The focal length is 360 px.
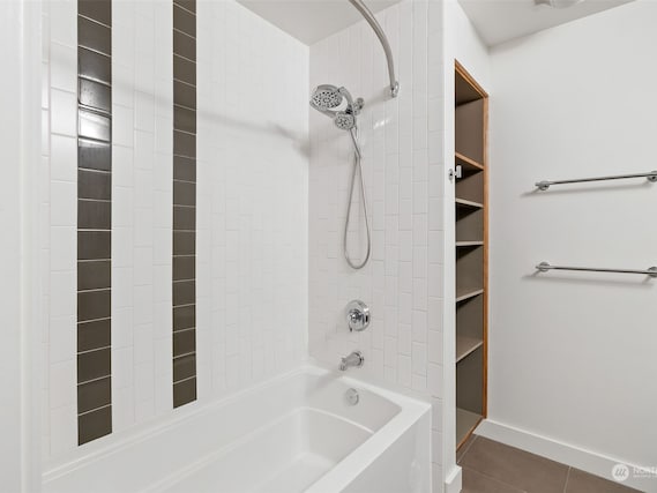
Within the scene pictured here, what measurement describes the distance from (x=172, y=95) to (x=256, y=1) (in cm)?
63

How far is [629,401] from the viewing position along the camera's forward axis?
1.70 m

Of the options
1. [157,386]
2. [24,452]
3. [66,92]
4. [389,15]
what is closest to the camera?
[24,452]

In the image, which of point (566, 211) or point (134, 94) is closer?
point (134, 94)

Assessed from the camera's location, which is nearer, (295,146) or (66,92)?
(66,92)

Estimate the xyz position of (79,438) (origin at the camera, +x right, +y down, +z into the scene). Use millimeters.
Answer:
(-803, 618, 1149)

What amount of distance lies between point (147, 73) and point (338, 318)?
4.43 ft

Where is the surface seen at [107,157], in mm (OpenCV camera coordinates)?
(-745, -300, 1205)

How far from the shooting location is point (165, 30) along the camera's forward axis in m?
1.34

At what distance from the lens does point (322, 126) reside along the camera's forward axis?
1.91m

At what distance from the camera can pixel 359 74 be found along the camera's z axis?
69.2 inches

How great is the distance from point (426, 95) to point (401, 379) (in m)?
1.27

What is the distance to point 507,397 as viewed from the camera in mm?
2045

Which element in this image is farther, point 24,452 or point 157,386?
point 157,386

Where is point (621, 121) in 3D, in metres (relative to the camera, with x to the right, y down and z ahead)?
(1.40, -0.60, 1.71)

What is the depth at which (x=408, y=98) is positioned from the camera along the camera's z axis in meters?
1.60

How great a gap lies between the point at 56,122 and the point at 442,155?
137 cm

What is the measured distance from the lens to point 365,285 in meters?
1.75

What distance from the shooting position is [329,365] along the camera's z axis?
1895 mm

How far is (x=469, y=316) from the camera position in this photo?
2183mm

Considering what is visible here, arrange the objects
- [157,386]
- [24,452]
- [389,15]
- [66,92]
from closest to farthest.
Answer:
[24,452]
[66,92]
[157,386]
[389,15]

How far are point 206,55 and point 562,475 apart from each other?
8.36ft

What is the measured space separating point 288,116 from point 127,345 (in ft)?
4.25
